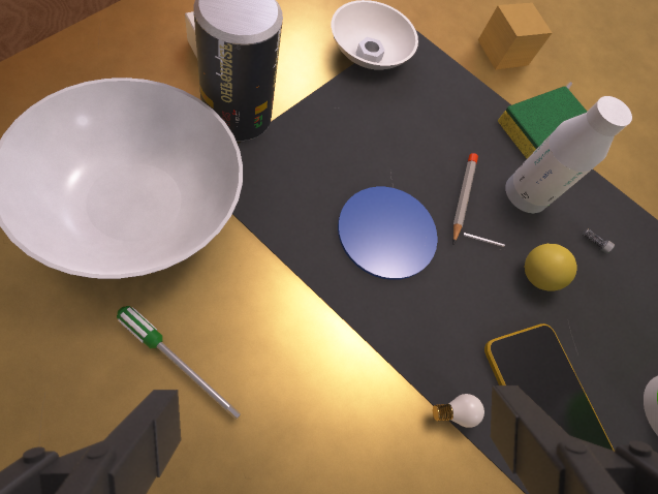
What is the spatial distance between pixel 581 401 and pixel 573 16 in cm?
51.5

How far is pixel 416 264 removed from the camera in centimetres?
42.4

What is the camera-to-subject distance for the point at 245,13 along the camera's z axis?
1.150 feet

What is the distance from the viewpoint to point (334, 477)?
1.125 feet

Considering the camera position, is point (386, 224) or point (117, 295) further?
point (386, 224)

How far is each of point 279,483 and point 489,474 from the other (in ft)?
0.528

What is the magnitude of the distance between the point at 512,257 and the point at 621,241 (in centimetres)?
12.9

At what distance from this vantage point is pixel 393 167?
0.469 m

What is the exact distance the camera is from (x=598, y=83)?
23.08 inches

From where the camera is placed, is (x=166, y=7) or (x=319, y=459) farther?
(x=166, y=7)

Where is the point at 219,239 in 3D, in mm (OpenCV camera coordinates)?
(-94, -7, 405)

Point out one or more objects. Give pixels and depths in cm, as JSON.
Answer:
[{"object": "can", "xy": [239, 60], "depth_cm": 35.6}, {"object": "ball", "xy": [551, 267], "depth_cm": 40.8}, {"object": "coaster", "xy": [387, 233], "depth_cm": 43.2}, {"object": "bowl", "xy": [117, 178], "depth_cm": 40.5}, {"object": "bulb", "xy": [461, 410], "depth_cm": 35.8}, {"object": "phone", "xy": [546, 379], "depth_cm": 39.5}]

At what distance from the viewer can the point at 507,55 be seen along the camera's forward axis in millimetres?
544

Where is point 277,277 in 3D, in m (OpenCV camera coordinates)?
(-0.044, 0.026, 0.400)

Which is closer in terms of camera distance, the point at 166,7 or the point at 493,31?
the point at 166,7

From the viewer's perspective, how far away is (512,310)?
1.399 ft

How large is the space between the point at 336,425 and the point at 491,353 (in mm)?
143

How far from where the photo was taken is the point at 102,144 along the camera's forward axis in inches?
15.99
